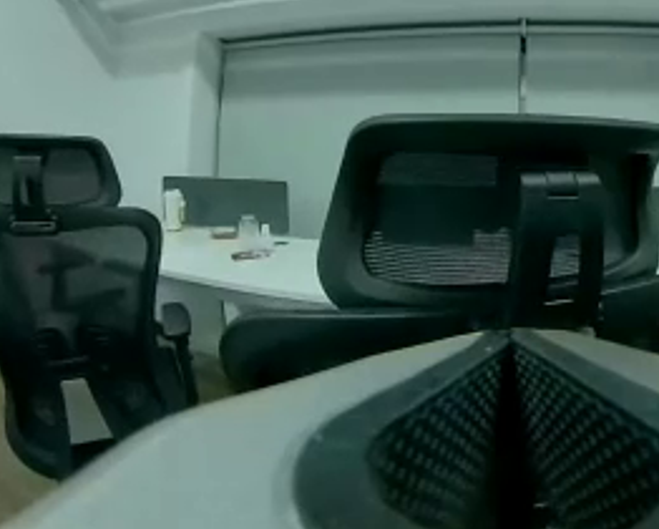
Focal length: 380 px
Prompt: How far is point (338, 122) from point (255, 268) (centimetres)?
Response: They're about 89.2 centimetres apart.

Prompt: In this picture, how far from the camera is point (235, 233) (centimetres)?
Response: Point (235, 233) sits about 185.7 centimetres away.

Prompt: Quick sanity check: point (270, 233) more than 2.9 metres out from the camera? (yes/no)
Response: No

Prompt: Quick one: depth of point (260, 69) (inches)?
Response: I'd estimate 78.2 inches.

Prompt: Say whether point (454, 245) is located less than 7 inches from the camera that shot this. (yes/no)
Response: No

